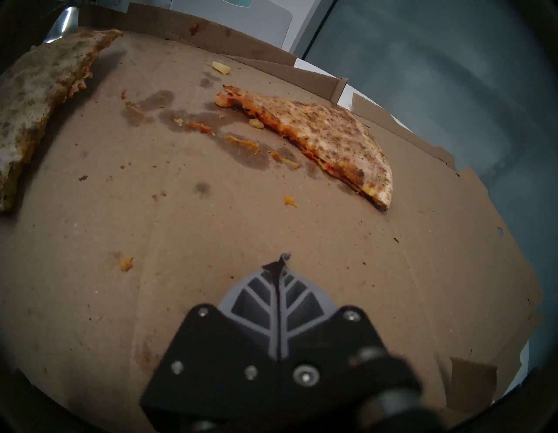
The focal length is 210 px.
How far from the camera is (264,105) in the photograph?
20.4 cm

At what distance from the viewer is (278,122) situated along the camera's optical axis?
20.0 cm

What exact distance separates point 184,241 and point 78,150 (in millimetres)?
89

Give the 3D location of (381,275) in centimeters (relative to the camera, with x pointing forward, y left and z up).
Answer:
(15.7, -8.2, -4.9)

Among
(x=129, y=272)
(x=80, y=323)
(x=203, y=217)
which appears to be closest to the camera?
(x=80, y=323)

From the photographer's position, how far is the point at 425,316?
153mm

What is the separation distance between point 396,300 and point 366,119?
338 mm

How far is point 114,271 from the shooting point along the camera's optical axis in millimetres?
86

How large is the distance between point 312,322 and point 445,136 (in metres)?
0.76

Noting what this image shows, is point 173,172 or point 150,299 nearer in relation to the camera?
point 150,299

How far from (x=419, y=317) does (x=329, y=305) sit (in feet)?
0.41

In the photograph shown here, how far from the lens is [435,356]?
13.3 cm

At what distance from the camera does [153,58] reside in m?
0.20

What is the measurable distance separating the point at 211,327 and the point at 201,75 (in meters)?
0.24

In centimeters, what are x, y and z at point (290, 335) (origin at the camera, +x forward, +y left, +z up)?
(6.9, -0.5, -4.2)

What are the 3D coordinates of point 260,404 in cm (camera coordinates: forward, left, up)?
(4.3, 0.4, -4.5)

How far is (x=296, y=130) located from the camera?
0.20 metres

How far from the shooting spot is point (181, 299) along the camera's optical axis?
0.09 metres

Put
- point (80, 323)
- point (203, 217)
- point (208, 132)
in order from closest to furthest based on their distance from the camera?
point (80, 323), point (203, 217), point (208, 132)

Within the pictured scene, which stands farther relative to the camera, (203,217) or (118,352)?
(203,217)

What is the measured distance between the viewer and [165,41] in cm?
23.4

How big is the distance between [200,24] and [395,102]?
0.69 meters

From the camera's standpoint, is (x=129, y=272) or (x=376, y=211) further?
(x=376, y=211)
